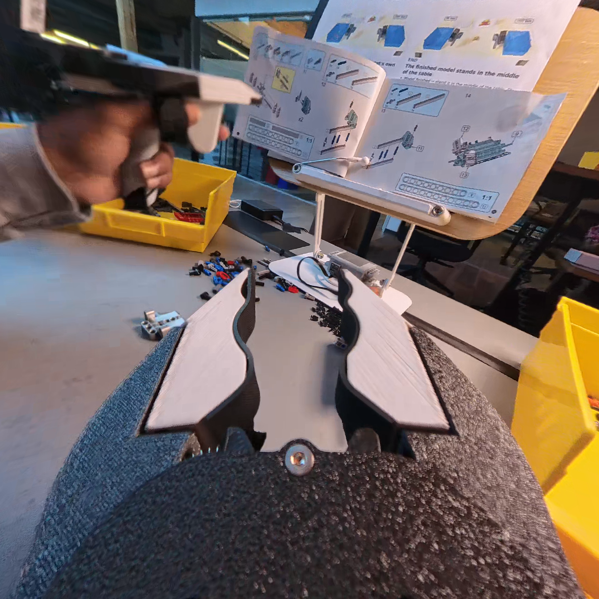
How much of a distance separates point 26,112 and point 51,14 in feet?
24.784

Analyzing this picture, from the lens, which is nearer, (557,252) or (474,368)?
(474,368)

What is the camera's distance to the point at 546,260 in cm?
342.8

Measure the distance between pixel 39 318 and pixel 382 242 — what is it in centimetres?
344.7

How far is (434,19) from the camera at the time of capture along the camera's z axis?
29.4cm

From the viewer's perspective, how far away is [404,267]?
2.144 meters

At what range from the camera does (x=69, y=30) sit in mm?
4486

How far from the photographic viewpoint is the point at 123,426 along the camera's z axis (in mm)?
62

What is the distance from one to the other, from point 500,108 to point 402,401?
0.350m

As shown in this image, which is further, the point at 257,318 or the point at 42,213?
the point at 257,318

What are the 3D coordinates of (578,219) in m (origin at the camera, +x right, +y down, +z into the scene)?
(2.039, -0.585, 1.838)

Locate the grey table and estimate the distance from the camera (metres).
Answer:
(81, 291), 0.285 metres

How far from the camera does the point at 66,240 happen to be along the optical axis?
373mm

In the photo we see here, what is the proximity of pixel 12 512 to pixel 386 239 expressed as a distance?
373.0 cm

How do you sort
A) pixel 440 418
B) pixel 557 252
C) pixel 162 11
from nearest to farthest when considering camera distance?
1. pixel 440 418
2. pixel 557 252
3. pixel 162 11

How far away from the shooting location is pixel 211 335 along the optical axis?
9.0 centimetres

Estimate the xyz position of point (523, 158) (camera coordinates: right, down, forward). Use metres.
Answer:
(0.225, -0.142, 0.252)

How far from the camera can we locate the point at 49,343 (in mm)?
220
